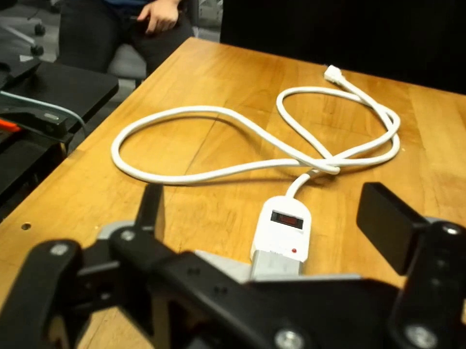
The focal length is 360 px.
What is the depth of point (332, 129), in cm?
53.5
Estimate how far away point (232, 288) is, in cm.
7.9
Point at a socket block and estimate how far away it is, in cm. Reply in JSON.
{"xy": [282, 230], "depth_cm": 33.9}
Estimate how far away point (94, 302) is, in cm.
10.5
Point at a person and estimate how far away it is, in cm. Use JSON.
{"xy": [161, 17], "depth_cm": 115.4}
